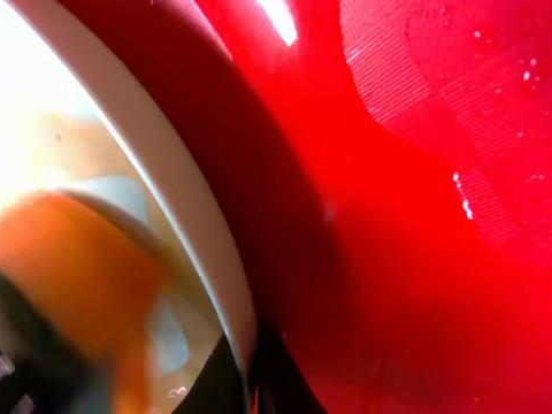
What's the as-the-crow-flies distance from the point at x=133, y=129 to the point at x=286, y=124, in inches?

1.1 inches

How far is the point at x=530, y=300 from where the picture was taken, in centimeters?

6.2 centimeters

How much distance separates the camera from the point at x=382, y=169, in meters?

0.064 meters

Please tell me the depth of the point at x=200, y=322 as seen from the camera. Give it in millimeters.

105 millimeters

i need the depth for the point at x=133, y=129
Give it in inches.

2.6 inches

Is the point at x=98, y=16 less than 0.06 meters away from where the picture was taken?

No

